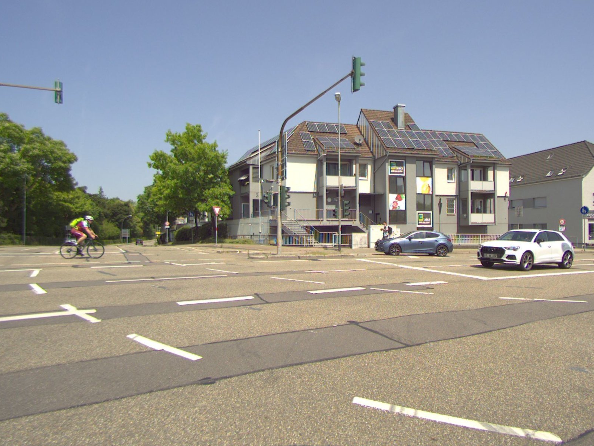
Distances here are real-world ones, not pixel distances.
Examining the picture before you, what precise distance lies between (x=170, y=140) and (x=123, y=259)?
23884mm

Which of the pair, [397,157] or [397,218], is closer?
[397,157]

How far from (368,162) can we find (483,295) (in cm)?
2750

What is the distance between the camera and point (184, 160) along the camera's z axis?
35634 millimetres

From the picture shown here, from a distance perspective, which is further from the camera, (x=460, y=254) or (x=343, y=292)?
(x=460, y=254)

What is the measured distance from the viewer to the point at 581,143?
44.6 metres

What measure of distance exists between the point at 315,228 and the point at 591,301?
2596 cm

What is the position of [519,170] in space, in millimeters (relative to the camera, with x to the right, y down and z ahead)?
(31075, -7068, 50644)

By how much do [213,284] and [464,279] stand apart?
7096mm

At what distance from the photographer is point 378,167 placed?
109 feet

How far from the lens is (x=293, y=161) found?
32633 mm

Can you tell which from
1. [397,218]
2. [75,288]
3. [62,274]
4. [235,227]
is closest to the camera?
[75,288]

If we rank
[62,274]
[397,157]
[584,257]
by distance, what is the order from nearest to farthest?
[62,274] < [584,257] < [397,157]

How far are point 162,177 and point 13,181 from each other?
1012 inches

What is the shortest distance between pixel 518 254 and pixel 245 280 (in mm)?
10777

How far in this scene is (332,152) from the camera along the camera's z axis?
105ft

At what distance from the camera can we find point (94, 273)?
1014 centimetres

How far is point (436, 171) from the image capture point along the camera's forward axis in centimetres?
3631

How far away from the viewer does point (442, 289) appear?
8.78 m

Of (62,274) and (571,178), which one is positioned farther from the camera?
(571,178)

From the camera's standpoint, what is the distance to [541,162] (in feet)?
158

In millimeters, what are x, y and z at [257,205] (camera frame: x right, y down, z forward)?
(-4063, -1718, 37952)

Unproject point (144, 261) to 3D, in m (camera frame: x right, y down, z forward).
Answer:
(-5.63, 1.36, 13.60)
